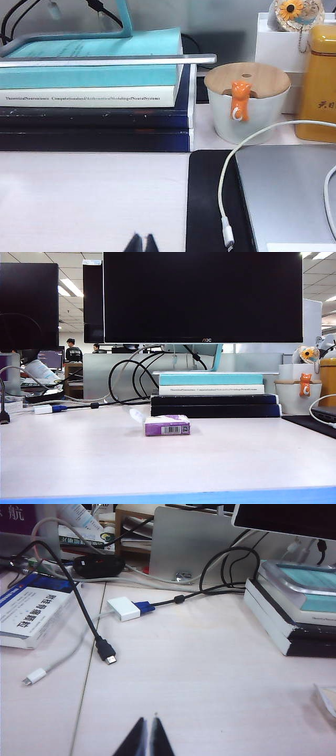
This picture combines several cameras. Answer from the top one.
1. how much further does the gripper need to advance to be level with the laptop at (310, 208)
12.7 centimeters
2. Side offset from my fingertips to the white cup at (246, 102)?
right 8.5 centimeters
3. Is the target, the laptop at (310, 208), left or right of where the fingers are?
right
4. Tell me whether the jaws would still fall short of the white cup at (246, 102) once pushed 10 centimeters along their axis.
yep
